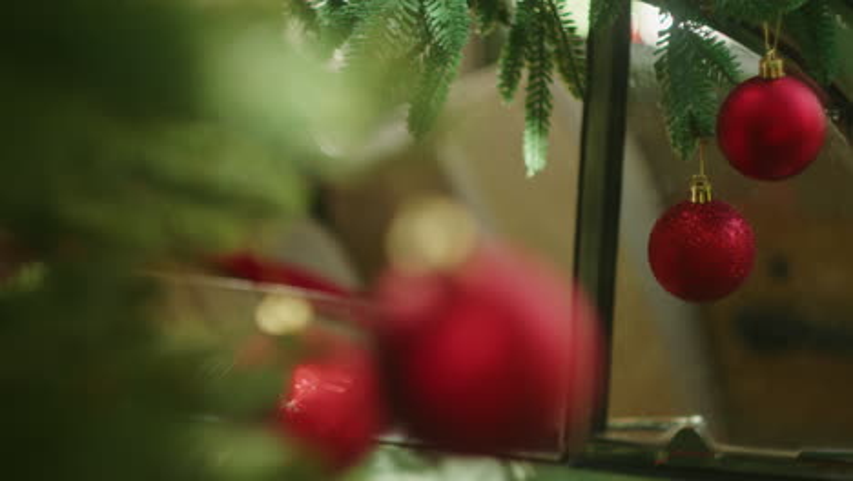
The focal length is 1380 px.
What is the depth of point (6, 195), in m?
0.39
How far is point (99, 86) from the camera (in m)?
0.39
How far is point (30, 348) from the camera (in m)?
0.40
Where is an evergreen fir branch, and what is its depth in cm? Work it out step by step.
Location: (538, 95)
Edges: (533, 173), (540, 10)
Size in pixels = √((540 - 533)² + (173 - 10)²) = 163 px
True size ≈ 9.3 cm
Depth = focal length · true size / size in pixels = 1380 · 9.3 / 163 = 78.7 cm
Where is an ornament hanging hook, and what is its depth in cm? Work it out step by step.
Location: (700, 177)
Edges: (700, 203), (702, 139)
Size in pixels = √((702 - 700)² + (203 - 139)²) = 64 px
True size ≈ 3.5 cm
Depth = focal length · true size / size in pixels = 1380 · 3.5 / 64 = 75.5 cm
